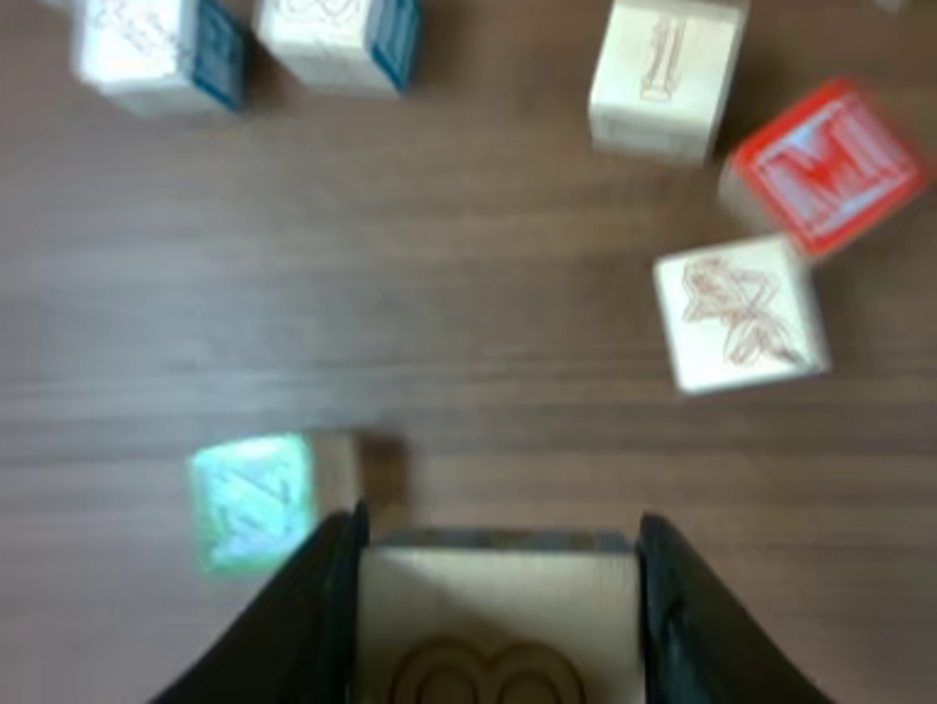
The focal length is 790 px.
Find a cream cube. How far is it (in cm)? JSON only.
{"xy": [672, 30], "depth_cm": 18.8}
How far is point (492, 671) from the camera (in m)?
0.09
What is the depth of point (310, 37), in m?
0.21
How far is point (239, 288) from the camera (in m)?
0.23
